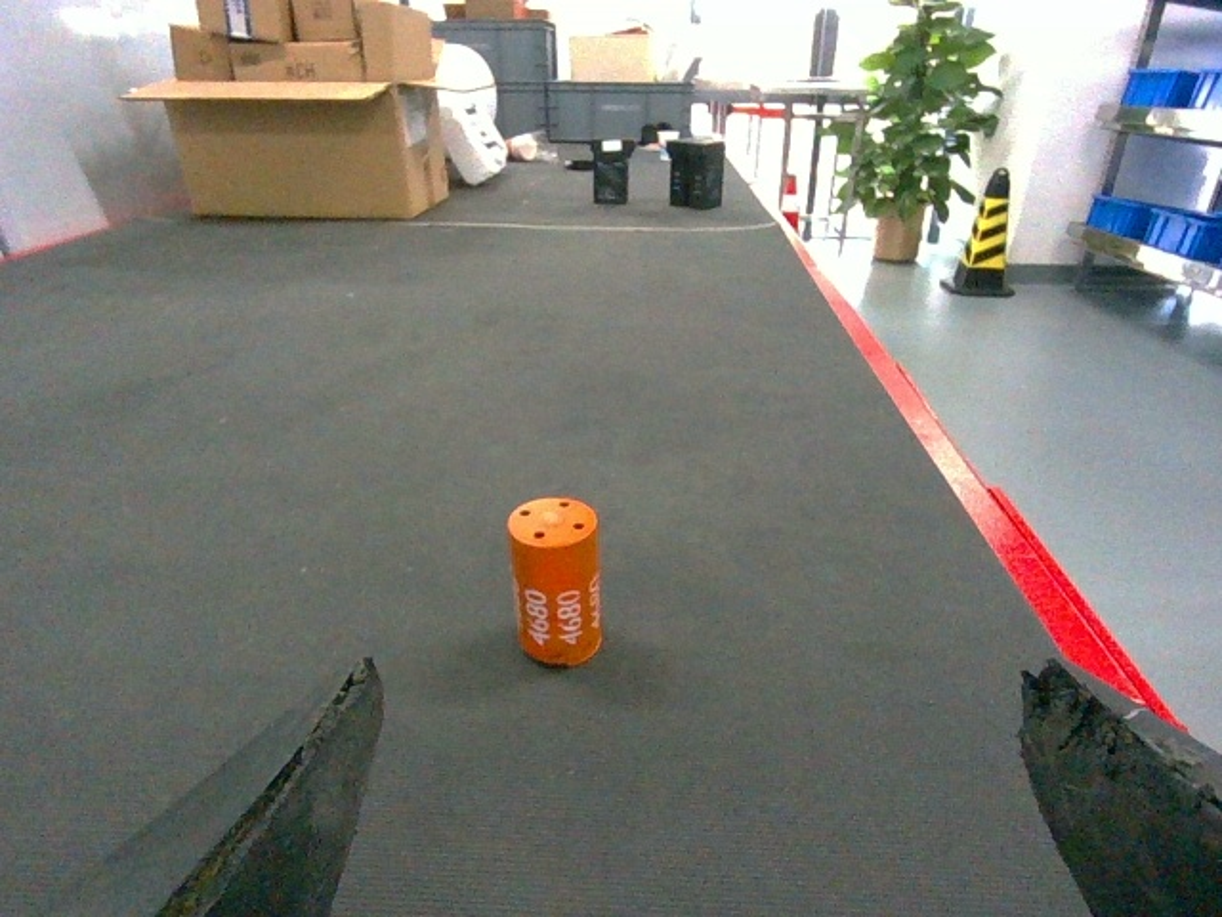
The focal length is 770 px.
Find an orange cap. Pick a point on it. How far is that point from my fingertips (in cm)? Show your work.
Where the fingertips would meet: at (690, 650), depth ≈ 10.1 cm
Orange cap: at (554, 530), depth ≈ 36.8 cm
Ahead = object depth - fingertip depth = 36.8 - 10.1 = 26.7 cm
Right of the fingertips ≈ -4.2 cm
Down from the fingertips ≈ 0.2 cm
Total distance = √(ahead² + right² + down²) = √(26.7² + (-4.2)² + 0.2²) = 27.0 cm
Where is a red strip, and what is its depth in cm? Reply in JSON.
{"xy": [1079, 631], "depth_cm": 42.2}
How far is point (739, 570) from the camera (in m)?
0.472
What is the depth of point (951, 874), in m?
0.297
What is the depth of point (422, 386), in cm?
74.1
